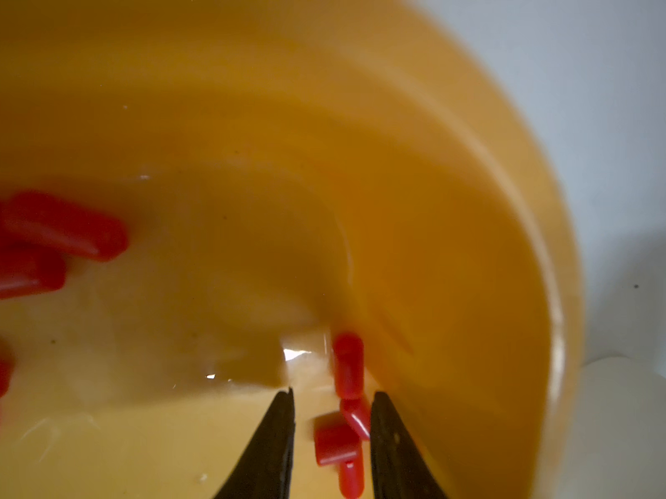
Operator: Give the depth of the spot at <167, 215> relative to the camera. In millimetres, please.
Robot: around 80 mm
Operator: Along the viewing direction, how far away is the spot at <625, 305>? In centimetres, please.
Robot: around 14.9 cm
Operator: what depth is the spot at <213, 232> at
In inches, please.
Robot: around 3.3 in
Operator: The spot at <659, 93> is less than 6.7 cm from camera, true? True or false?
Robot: false
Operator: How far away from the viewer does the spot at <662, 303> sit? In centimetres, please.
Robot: around 15.7 cm
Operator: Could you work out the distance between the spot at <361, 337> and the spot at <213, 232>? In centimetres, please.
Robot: around 6.2 cm
